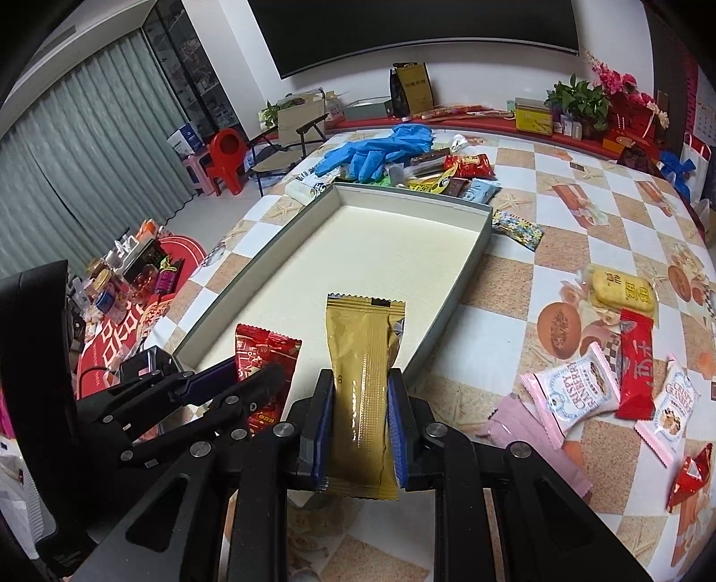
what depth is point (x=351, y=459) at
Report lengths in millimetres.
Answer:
about 89 mm
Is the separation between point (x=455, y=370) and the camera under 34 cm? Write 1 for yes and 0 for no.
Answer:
1
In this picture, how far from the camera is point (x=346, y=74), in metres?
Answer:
about 1.30 m
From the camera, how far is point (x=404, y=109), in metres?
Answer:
about 1.15 m
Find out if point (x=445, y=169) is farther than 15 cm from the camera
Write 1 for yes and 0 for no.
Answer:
1
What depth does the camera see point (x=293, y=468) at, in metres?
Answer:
about 0.06 m
